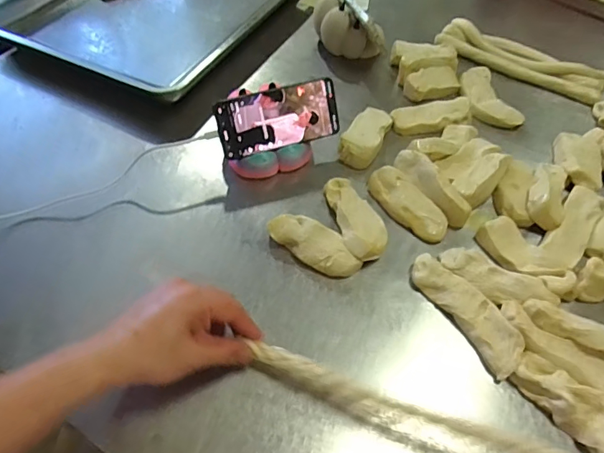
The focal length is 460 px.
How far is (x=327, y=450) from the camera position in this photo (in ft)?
1.379

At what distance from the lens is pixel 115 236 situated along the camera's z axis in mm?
559

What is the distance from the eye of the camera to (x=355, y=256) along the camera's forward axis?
1.715 ft

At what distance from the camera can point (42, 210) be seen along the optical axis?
560 mm

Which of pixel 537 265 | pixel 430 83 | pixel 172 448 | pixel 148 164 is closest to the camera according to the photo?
pixel 172 448

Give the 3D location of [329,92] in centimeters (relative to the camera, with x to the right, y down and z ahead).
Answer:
(3.6, -18.0, 61.3)

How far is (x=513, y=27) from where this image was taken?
921mm

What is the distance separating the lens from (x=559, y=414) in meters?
0.438

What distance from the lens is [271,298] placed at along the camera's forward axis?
511mm

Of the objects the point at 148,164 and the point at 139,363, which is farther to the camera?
the point at 148,164

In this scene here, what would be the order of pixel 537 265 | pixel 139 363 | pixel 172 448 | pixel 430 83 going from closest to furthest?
1. pixel 139 363
2. pixel 172 448
3. pixel 537 265
4. pixel 430 83

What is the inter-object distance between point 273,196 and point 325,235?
14.7cm

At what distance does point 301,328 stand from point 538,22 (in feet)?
2.714

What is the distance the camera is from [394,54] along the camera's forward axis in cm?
77.4

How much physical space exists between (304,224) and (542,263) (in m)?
0.280

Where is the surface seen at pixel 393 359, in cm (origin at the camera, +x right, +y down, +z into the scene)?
(9.7, 14.1, 48.7)

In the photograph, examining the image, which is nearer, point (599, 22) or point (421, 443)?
point (421, 443)

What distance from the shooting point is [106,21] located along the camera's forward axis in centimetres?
82.5

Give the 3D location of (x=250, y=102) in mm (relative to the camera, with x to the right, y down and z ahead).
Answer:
(-65, -157, 580)

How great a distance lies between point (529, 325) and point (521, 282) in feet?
0.171

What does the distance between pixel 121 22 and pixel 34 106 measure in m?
0.255

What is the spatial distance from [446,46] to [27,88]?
26.59 inches

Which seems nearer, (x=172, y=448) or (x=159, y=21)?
(x=172, y=448)
